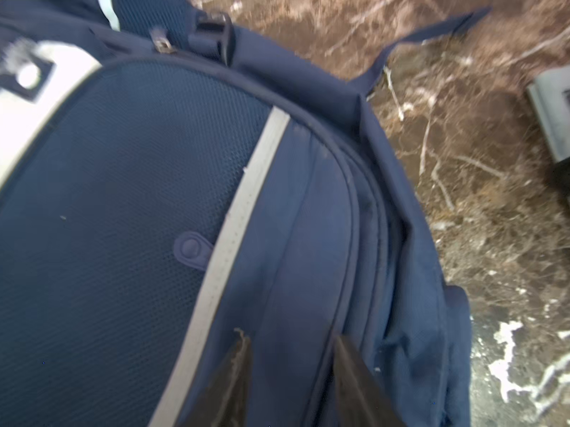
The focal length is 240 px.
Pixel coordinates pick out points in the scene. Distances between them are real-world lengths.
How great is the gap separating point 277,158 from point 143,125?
0.074 m

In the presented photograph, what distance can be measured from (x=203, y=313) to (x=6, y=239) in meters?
0.097

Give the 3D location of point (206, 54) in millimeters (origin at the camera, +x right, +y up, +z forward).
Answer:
(-55, 105, 170)

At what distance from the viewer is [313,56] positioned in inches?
8.79

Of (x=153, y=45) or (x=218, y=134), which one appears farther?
(x=153, y=45)

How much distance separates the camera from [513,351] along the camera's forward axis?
0.536ft

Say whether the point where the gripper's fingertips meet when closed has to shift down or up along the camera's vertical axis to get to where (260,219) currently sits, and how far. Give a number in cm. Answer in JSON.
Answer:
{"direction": "up", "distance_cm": 4.8}

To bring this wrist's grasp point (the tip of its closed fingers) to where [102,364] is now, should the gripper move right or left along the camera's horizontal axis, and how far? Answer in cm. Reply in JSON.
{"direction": "left", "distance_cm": 7.7}

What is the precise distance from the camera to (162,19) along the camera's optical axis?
0.175 m

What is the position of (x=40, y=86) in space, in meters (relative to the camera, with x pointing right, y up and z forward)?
(-0.131, 0.064, 0.131)

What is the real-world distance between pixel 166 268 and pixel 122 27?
6.91 inches

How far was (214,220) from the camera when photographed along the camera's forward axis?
0.113 meters

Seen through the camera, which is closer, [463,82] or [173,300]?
[173,300]

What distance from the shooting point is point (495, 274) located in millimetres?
171

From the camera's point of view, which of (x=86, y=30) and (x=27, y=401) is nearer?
(x=27, y=401)

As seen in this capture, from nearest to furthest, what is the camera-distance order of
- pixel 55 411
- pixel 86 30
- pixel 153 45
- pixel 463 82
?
pixel 55 411 < pixel 86 30 < pixel 153 45 < pixel 463 82

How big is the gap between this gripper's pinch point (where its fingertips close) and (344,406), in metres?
0.027

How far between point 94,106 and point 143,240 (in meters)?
0.077

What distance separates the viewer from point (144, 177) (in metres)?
0.119

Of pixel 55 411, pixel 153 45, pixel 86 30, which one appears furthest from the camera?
pixel 153 45

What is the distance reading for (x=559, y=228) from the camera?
0.167 m

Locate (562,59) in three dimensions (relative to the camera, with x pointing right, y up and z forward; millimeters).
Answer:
(221, 114, 185)

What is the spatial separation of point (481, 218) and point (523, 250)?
1.33 inches

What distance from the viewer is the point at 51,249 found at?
0.366 ft

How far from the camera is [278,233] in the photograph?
0.114m

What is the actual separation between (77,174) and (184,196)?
5.5cm

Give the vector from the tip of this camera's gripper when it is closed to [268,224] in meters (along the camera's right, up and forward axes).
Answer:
(-0.009, 0.046, 0.020)
